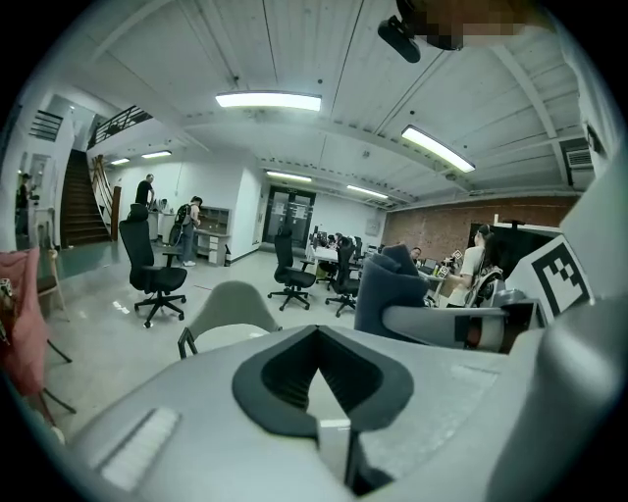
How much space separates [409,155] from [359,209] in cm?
293.6

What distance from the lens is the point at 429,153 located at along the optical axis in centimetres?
174.9

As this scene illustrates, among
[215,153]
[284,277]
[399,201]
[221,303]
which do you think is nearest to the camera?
[221,303]

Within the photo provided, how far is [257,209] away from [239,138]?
2.188 m

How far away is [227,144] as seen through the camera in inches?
101.55

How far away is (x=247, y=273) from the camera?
2.853 m

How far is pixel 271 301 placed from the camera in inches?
79.28

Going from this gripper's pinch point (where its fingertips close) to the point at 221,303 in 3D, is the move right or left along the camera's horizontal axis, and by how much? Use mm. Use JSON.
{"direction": "left", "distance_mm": 516}

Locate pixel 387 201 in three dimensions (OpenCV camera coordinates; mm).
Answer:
(2390, -1719, 4450)

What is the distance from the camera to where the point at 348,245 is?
1.894 metres

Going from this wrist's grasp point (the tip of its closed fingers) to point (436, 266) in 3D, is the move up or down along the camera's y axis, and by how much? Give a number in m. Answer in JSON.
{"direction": "down", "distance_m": 0.204}

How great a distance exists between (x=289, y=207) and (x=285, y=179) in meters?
0.893

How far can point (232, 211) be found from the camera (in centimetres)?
292.4

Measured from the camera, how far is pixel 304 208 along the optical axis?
4728 mm

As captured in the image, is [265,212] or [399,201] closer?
[399,201]

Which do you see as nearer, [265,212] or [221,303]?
[221,303]

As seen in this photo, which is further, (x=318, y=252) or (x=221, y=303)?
(x=318, y=252)

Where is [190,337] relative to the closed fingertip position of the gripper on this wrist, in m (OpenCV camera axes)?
(-0.587, 0.343, 0.408)

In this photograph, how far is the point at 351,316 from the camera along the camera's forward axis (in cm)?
201.4

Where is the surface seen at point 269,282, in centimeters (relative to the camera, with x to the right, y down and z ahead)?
(-82.5, 53.9, 261.9)

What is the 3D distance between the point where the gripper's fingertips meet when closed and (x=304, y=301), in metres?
2.029

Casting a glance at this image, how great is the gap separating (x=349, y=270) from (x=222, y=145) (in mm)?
3760

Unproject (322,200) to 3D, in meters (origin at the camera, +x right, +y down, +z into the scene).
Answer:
(0.253, -1.716, 4.621)

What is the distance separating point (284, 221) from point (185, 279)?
3.415m

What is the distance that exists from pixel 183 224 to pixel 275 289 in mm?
2094

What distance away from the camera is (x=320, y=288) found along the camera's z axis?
2.818m

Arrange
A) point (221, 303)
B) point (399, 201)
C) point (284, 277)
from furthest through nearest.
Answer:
point (399, 201) → point (284, 277) → point (221, 303)
